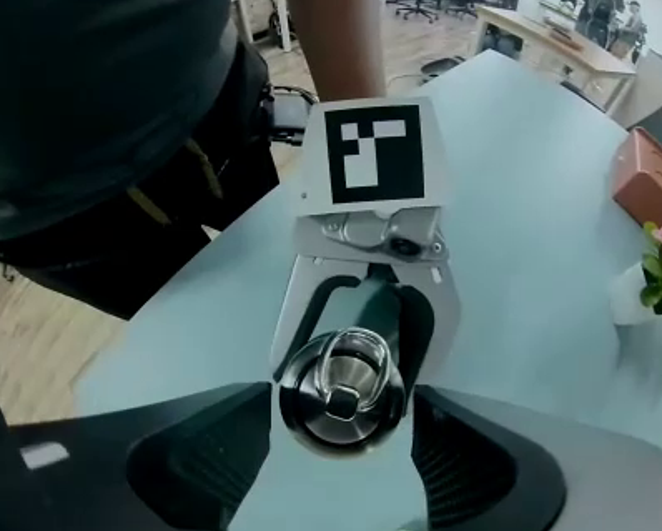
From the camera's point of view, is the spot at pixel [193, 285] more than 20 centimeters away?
yes
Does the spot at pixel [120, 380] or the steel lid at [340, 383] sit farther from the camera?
the spot at pixel [120, 380]
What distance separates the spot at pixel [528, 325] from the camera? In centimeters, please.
22.4 centimeters
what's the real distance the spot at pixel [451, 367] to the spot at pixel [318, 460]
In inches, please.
5.9 inches
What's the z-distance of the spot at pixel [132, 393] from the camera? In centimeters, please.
21.8 centimeters
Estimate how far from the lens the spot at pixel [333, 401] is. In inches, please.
3.8 inches
